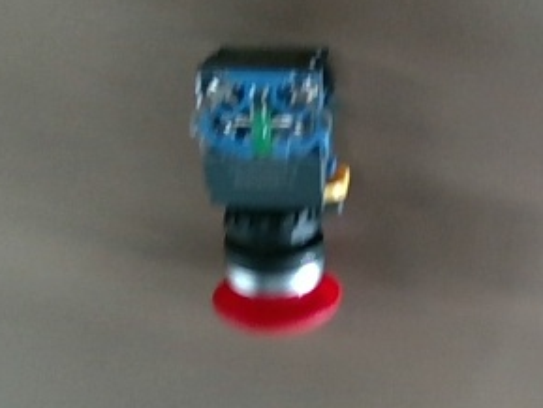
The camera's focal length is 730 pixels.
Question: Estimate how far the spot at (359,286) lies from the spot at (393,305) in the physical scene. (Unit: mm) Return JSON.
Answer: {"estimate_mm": 13}

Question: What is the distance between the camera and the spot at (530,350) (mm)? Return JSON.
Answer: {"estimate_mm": 244}

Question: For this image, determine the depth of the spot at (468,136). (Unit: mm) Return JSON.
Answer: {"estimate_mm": 214}

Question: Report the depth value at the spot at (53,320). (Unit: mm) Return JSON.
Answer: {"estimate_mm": 267}

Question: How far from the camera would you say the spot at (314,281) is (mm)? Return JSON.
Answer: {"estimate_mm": 218}

